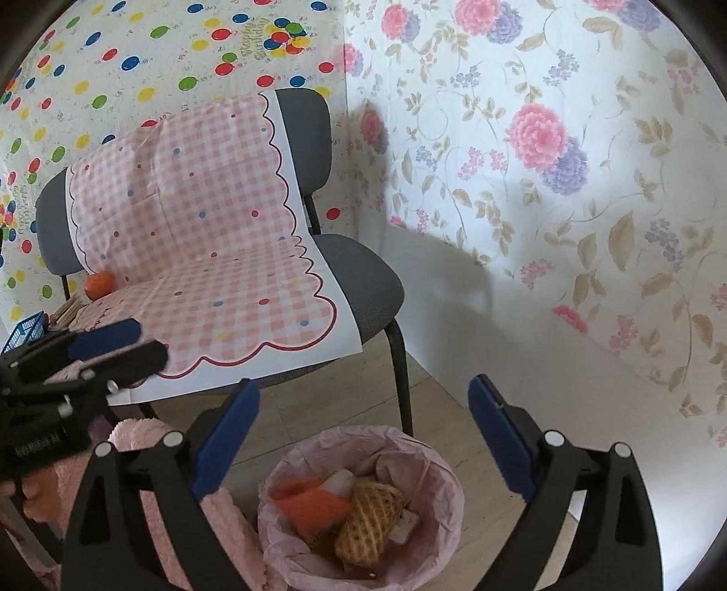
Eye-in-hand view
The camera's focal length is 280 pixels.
less depth (the spot at (539, 241) vs the spot at (175, 182)): spot at (539, 241)
the spot at (433, 280) camera depth (millimeters): 678
lens-to-bin distance (millimeters): 398
